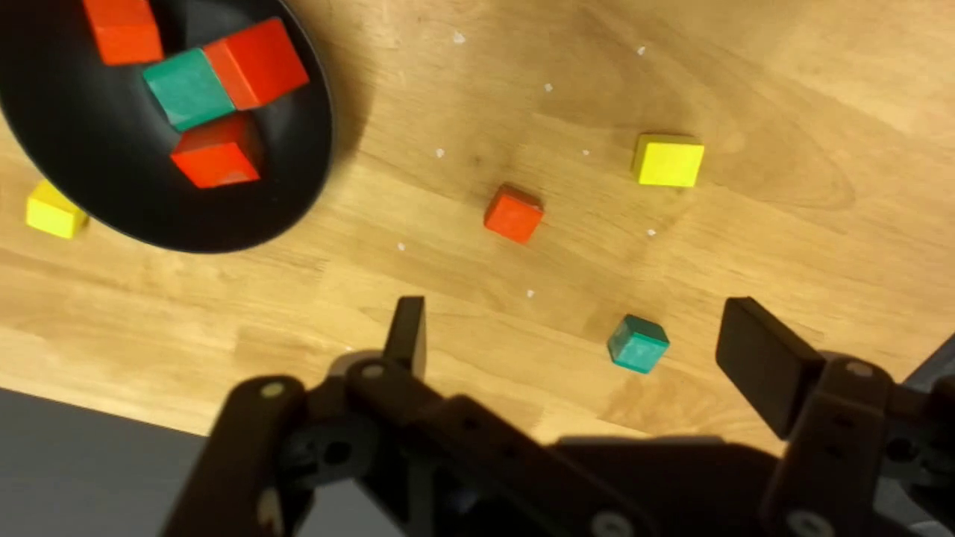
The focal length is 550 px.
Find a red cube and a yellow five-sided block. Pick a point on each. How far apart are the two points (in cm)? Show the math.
Red cube: pixel (217, 155), depth ≈ 32.0 cm
Yellow five-sided block: pixel (668, 161), depth ≈ 34.7 cm
Gap in the image plane ≈ 27.3 cm
Depth gap = 34.7 − 32.0 = 2.7 cm
Total distance = √(gap in the image plane² + depth gap²) = √(27.3² + 2.7²) = 27.4 cm
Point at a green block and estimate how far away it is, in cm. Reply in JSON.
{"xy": [183, 83], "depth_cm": 30.7}
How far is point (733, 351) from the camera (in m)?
0.155
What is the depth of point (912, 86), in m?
0.343
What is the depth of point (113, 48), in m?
0.288
